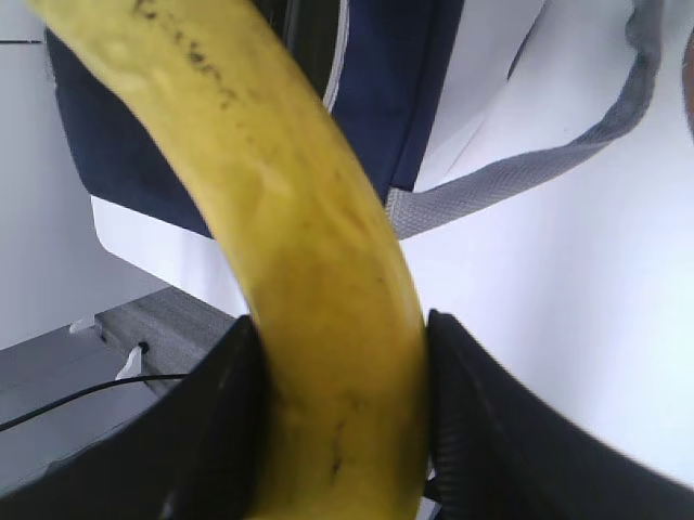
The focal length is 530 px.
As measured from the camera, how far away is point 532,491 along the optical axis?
6.0 centimetres

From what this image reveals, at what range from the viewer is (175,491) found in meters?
0.061

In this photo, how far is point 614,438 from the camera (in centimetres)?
34.6

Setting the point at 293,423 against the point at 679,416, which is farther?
the point at 679,416

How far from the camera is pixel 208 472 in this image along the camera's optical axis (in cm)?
7.2

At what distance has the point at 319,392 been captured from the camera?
0.098 m

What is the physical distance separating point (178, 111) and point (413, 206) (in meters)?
0.118

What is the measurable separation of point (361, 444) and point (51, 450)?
110.30 inches

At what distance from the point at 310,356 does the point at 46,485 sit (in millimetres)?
45

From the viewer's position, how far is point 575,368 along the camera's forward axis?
0.350m

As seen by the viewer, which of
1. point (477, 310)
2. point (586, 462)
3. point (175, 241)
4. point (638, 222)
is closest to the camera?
point (586, 462)

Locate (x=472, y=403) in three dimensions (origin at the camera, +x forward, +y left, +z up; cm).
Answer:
(8.4, -1.9, -2.6)

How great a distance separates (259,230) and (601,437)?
340mm

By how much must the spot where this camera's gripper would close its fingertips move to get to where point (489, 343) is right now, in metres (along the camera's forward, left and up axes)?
(0.266, -0.103, -0.050)

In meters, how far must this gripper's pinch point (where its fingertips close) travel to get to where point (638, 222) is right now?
0.245

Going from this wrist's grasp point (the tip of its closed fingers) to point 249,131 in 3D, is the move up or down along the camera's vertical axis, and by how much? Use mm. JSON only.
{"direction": "up", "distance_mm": 45}

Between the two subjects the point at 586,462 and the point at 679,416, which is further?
the point at 679,416

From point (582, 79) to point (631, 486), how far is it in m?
0.284

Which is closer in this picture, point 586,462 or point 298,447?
point 586,462

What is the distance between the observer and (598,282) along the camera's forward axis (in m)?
0.324

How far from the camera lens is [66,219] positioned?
702 millimetres

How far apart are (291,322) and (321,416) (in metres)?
0.018

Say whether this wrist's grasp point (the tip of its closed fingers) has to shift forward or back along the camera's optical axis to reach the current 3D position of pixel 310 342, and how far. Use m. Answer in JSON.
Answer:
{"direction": "back", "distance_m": 0.024}

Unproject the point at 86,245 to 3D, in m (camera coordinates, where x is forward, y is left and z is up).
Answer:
(0.736, 0.362, -0.007)

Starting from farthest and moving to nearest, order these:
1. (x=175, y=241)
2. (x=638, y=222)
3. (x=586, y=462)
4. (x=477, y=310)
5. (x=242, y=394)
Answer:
(x=175, y=241) → (x=477, y=310) → (x=638, y=222) → (x=242, y=394) → (x=586, y=462)

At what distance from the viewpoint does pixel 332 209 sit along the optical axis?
0.096 meters

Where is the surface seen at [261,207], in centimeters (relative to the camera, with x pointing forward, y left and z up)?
(9.6, 1.6, 0.6)
